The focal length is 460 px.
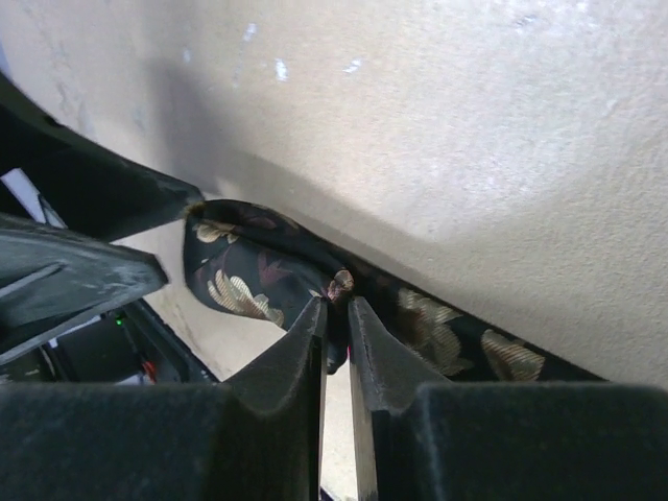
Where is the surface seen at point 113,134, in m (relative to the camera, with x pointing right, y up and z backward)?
(-0.155, 0.082, -0.322)

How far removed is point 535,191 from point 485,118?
0.073ft

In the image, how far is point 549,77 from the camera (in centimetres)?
10.0

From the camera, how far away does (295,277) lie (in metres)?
0.159

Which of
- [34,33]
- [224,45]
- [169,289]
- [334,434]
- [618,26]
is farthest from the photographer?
[34,33]

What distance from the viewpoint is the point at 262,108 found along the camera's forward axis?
0.599ft

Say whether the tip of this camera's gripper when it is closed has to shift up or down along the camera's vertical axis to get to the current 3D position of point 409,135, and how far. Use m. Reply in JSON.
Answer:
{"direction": "up", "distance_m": 0.052}

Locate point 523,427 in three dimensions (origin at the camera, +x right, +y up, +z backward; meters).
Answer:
(0.013, -0.012, -0.031)

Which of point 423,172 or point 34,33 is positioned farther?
point 34,33

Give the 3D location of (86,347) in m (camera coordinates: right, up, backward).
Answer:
(-0.218, -0.085, -0.399)

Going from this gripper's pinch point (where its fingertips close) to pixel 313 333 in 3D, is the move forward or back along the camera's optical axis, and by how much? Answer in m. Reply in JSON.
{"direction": "back", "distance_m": 0.040}

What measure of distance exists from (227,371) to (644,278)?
10.88 inches

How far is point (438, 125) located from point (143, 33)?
0.186 metres

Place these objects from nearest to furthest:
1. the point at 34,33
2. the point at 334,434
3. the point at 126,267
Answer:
the point at 126,267
the point at 334,434
the point at 34,33

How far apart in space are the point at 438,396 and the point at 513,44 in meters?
0.095

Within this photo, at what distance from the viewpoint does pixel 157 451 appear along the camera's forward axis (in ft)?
0.101

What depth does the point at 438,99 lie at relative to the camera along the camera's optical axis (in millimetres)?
123

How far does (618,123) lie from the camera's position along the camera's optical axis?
9.3 cm

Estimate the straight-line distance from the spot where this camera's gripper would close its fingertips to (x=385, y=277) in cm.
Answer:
1.9

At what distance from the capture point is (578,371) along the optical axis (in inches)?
4.55

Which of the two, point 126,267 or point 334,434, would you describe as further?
point 334,434

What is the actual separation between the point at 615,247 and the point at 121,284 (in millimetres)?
160

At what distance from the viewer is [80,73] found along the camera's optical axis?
330 millimetres

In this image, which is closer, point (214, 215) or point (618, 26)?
point (618, 26)

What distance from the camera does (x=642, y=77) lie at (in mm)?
87

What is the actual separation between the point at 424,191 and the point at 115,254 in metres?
0.111

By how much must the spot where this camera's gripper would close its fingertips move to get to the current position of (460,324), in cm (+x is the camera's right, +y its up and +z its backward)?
(3.6, -0.4, 1.9)
